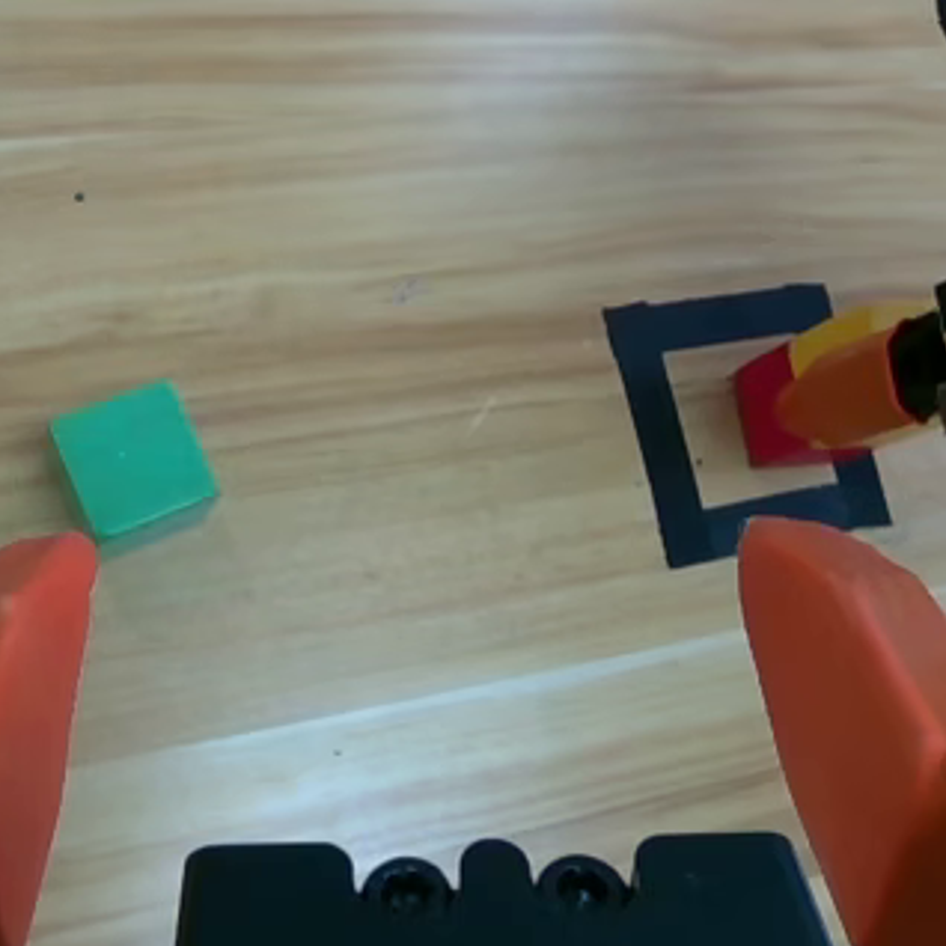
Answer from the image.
How wide does the green cube @ column 129, row 462 measure?

Best guess: 1.7 in.

Which of the two, the tape square @ column 676, row 450 or the green cube @ column 129, row 462, is further from the camera?

That would be the tape square.

